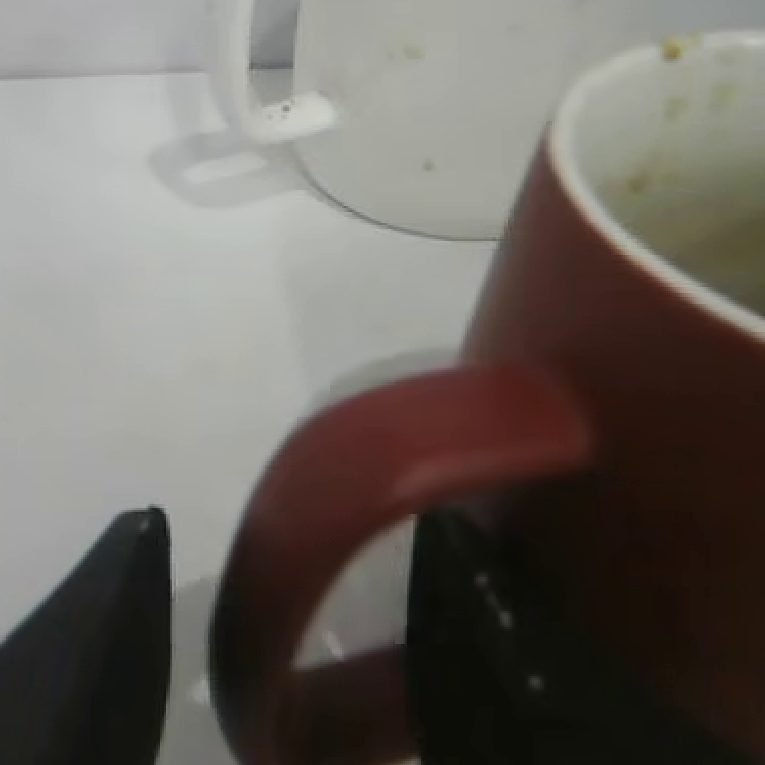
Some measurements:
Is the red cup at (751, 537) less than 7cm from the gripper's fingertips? yes
